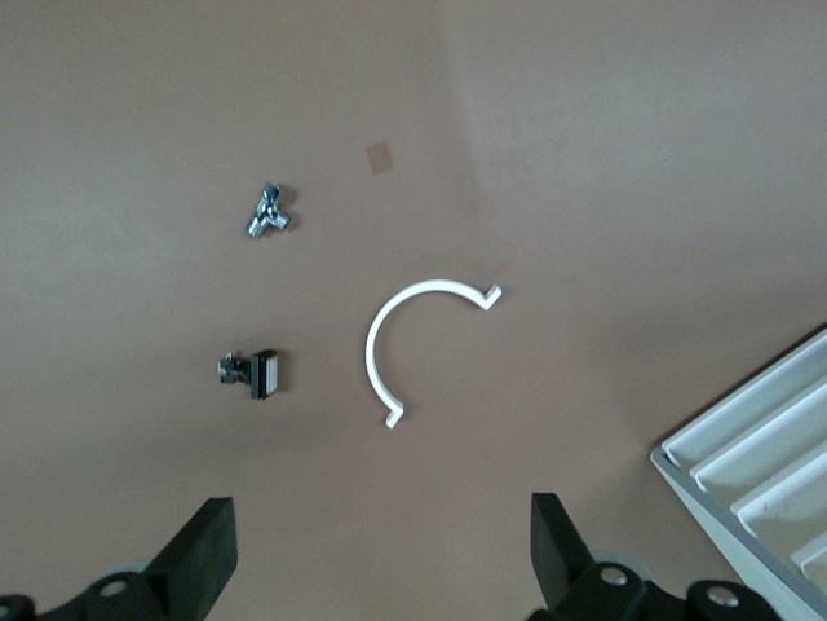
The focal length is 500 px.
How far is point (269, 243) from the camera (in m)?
0.547
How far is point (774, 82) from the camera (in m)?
0.531
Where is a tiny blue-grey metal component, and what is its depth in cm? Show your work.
Pixel: (268, 214)
Edges: (257, 208), (289, 222)
Span in pixels = √((289 − 257)² + (222 − 208)²) = 35 px
True span ≈ 3.6 cm
Depth = focal length × true span / span in pixels = 500 × 3.6 / 35 = 51.4 cm
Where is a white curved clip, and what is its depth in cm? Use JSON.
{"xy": [483, 300], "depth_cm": 54.7}
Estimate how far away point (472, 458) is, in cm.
59.4
